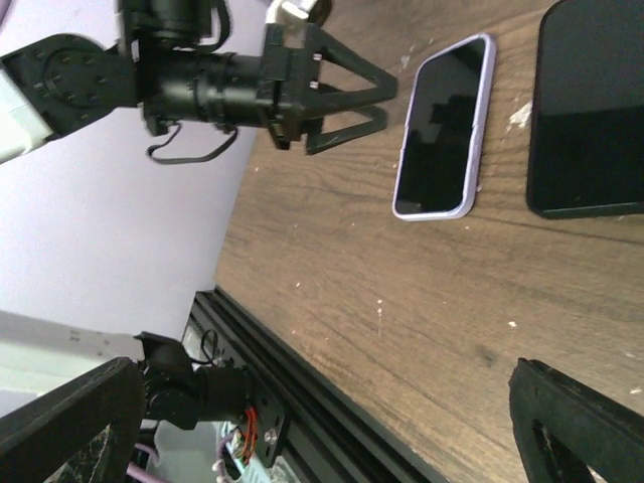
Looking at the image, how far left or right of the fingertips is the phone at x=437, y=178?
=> 8.9 centimetres to the right.
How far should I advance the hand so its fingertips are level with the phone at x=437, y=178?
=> About 23.5 centimetres.
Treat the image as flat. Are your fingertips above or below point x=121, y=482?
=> Above.
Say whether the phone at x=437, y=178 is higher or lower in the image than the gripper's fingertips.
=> Higher.
